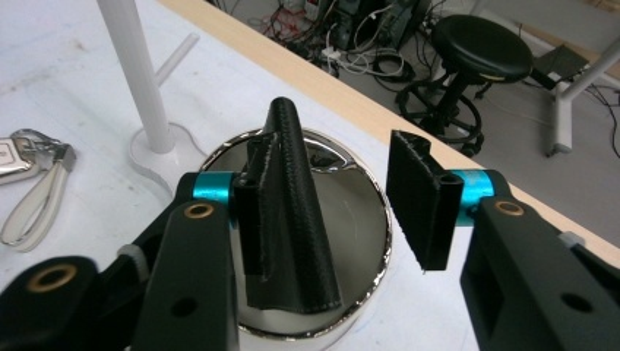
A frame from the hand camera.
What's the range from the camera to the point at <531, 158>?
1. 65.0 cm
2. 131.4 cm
2

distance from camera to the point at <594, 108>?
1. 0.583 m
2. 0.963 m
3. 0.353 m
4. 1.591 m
4

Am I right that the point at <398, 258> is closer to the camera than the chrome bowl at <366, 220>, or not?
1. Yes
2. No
2

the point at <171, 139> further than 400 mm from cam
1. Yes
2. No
2

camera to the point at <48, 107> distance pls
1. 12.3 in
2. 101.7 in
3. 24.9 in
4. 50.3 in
1

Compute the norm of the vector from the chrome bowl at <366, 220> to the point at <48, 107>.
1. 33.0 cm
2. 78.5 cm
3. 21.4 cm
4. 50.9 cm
1

